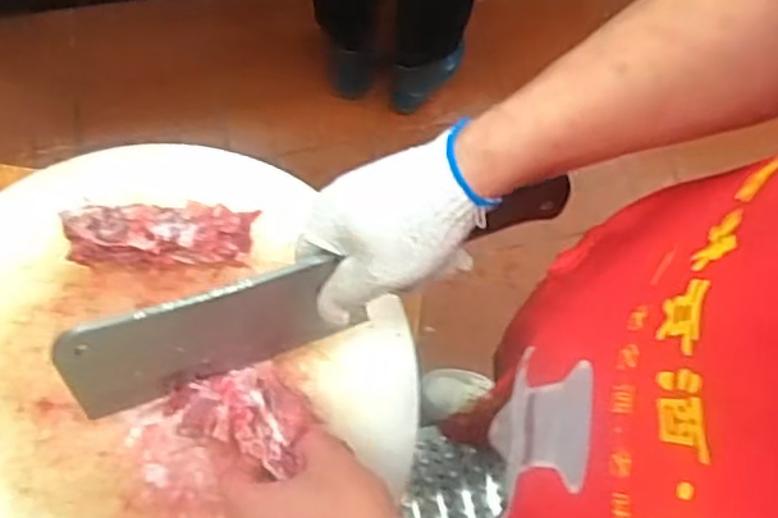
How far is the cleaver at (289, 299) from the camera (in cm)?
50.4
